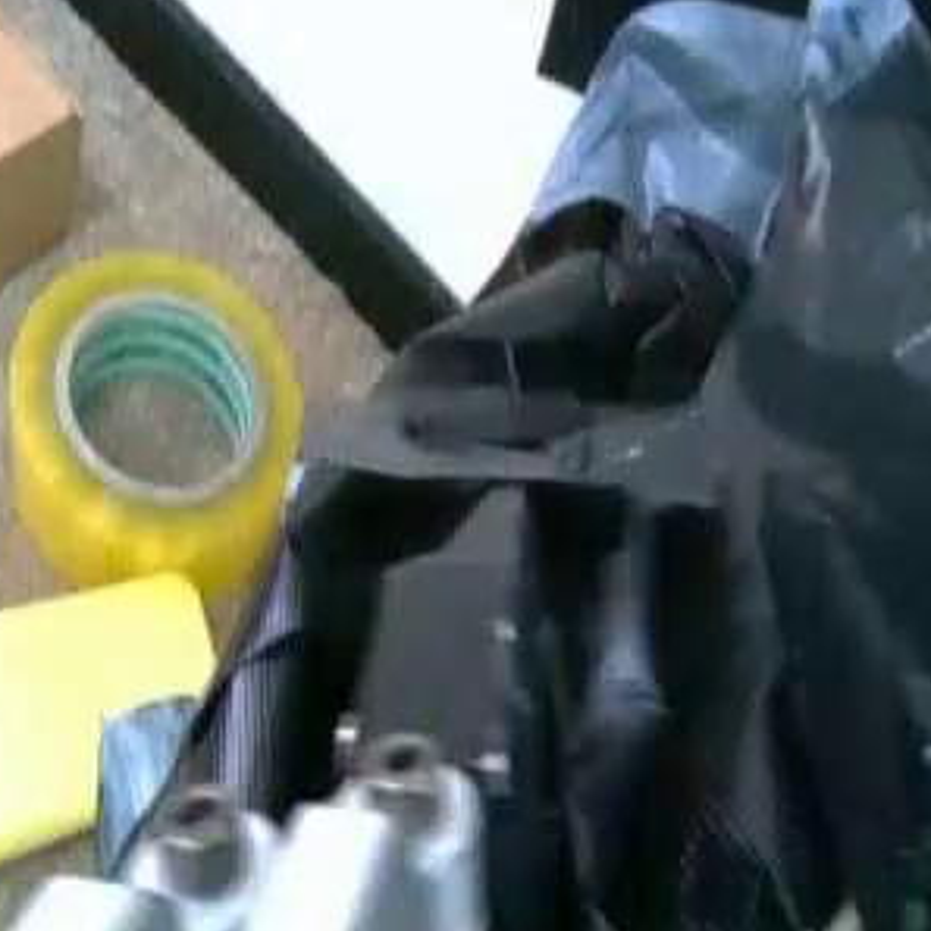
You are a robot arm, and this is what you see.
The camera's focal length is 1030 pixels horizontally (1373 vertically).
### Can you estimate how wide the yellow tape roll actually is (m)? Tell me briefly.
About 0.118 meters across.

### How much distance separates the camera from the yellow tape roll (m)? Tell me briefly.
Looks like 0.463 meters.

